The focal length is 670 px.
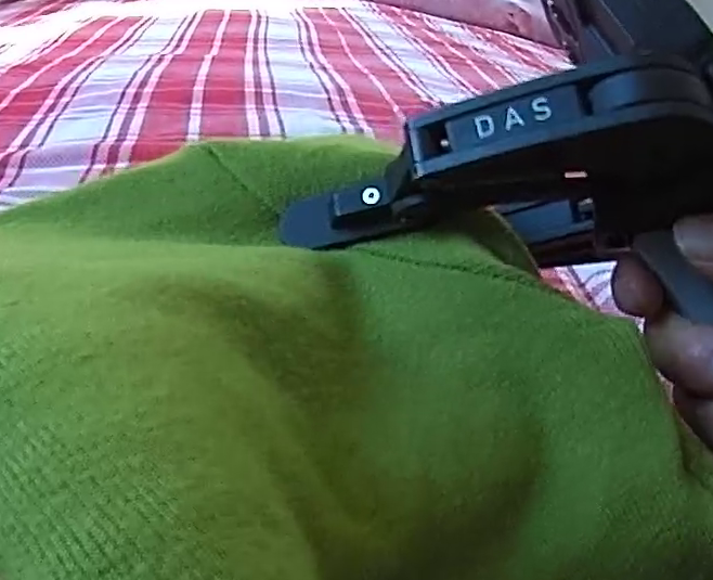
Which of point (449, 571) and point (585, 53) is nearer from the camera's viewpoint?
point (449, 571)

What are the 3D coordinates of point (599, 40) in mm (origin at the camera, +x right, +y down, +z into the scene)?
(75, -78, 182)

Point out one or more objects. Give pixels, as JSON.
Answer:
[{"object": "small green knitted garment", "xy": [234, 422]}]

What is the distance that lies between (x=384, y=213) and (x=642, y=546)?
11.9 cm

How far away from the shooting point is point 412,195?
7.65 inches

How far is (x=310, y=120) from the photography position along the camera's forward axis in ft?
1.607

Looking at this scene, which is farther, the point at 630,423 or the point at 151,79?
the point at 151,79

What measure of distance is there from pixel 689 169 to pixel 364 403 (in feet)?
0.347

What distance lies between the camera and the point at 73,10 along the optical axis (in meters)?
1.028

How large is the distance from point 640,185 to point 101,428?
14.9cm

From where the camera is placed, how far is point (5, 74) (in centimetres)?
58.2

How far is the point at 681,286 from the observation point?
184 millimetres

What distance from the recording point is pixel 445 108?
0.577ft

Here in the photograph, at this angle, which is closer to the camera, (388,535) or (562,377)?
(388,535)

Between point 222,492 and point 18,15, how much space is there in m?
1.197

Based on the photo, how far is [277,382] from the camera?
0.471 feet

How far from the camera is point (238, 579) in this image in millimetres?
82

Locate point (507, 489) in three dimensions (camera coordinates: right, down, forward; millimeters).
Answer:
(36, 43, 144)
